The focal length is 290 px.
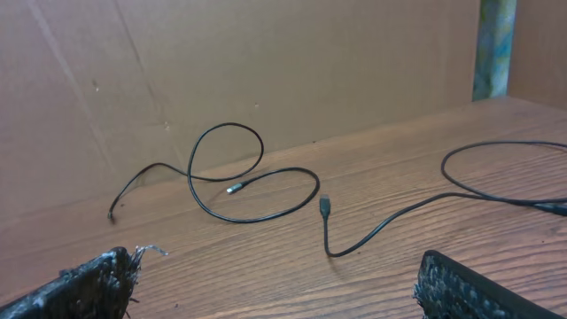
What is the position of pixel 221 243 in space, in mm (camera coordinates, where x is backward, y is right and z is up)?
(-402, -84, -119)

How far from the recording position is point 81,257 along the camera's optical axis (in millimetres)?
446

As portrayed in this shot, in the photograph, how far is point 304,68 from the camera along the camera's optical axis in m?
0.579

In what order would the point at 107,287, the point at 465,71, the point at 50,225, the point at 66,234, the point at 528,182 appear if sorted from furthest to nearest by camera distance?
the point at 465,71 → the point at 50,225 → the point at 66,234 → the point at 528,182 → the point at 107,287

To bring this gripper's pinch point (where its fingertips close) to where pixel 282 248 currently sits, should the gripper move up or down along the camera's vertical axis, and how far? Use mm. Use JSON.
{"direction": "down", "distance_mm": 80}

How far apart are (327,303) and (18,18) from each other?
671 mm

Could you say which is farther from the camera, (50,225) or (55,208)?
(55,208)

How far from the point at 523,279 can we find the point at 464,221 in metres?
0.084

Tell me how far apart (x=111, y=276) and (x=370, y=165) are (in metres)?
0.469

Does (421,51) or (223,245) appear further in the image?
(421,51)

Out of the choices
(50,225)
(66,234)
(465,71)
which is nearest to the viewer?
(66,234)

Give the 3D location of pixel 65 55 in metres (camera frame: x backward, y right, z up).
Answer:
(-0.528, -0.401, 0.191)

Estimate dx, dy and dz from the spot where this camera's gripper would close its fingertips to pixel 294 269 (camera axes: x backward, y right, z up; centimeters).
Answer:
(-23.5, 1.6, -9.4)

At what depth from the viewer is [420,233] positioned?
336 mm

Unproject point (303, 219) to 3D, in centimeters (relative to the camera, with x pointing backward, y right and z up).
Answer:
(-40.8, 3.2, -8.7)

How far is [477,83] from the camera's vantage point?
2.062 ft

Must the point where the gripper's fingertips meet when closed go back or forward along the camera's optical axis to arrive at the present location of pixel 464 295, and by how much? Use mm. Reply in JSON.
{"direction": "back", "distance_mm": 23}

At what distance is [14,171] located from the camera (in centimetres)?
60.4

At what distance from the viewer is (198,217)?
473 mm

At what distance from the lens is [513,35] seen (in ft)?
1.927

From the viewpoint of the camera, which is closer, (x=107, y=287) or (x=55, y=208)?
(x=107, y=287)

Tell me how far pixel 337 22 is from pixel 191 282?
507mm

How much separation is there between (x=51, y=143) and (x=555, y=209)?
32.77 inches

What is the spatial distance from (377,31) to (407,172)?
0.964ft

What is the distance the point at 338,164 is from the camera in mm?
525

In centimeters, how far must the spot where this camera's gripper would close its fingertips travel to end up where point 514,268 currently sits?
29.2

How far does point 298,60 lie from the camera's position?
1.876 ft
